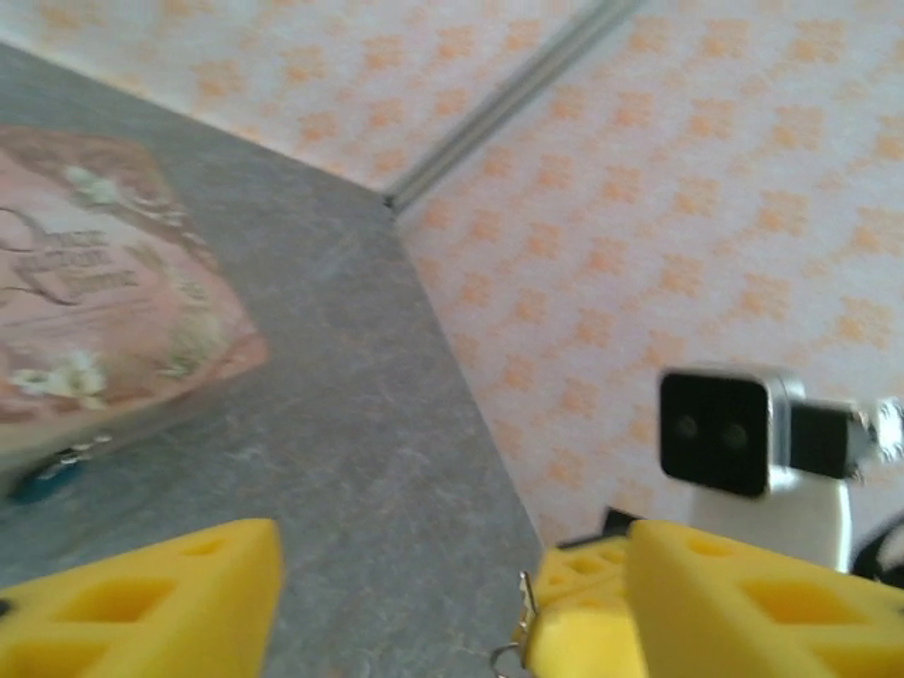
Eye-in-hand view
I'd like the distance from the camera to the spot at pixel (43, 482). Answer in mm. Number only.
270
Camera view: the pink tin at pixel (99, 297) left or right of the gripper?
left
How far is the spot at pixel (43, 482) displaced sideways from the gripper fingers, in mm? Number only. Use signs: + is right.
-200
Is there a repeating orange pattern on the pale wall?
Yes, orange motifs repeat all across the pale wall.
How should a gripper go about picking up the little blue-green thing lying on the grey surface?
Close the fingertips gently around its coloured body, taking care not to bump the pink container right beside it.
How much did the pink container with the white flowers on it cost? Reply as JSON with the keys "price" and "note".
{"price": null, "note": "The photo doesn't show what it cost."}
